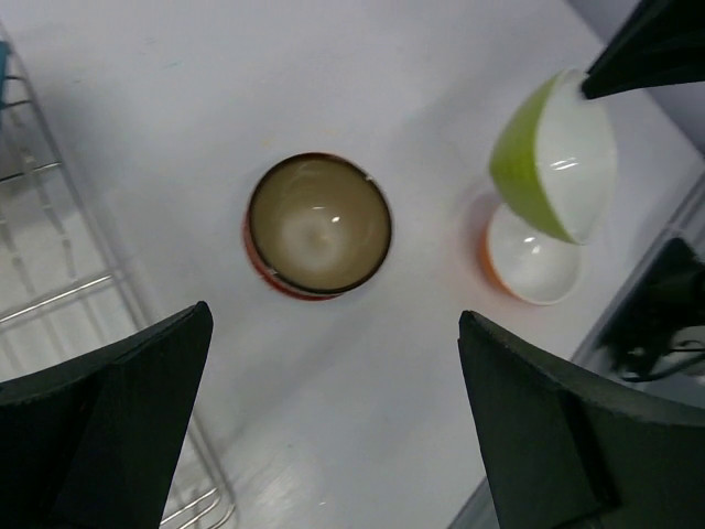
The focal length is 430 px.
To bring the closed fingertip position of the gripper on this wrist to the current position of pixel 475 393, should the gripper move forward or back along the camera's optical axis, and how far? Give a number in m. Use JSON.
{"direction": "back", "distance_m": 0.022}

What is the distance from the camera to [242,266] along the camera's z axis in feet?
1.35

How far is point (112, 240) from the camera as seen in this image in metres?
0.38

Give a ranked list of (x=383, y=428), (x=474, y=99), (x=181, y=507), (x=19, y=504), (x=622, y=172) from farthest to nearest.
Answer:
1. (x=622, y=172)
2. (x=474, y=99)
3. (x=383, y=428)
4. (x=181, y=507)
5. (x=19, y=504)

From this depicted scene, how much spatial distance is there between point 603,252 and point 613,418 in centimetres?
54.9

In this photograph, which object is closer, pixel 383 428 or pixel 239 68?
pixel 383 428

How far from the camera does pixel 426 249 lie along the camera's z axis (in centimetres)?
46.8

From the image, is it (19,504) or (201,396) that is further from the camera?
(201,396)

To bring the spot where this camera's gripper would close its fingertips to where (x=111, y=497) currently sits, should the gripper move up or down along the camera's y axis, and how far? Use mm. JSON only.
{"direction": "down", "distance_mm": 31}

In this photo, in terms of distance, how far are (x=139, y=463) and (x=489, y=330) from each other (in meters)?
0.10

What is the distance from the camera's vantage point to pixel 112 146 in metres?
0.40

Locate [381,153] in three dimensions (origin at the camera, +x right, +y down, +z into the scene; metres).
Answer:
(0.034, -0.126, 0.480)

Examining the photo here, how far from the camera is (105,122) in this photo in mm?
405

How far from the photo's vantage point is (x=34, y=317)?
353mm

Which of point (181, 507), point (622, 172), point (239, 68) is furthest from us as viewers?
point (622, 172)

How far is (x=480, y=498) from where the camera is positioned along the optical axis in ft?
1.39

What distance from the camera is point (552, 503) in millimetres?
80

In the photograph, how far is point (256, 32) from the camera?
0.47 meters

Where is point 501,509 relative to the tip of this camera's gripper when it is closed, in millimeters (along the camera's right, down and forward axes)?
(43, 42, -44)

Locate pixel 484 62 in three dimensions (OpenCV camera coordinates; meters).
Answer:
(0.172, -0.264, 0.551)

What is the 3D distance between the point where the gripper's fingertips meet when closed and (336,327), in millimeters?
276

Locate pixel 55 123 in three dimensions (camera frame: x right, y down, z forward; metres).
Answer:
(-0.272, -0.132, 0.393)

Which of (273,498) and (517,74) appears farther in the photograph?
(517,74)

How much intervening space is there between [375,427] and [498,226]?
0.26m

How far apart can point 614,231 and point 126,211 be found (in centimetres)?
56.4

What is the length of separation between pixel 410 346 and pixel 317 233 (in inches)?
6.06

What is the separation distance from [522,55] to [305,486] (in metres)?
0.58
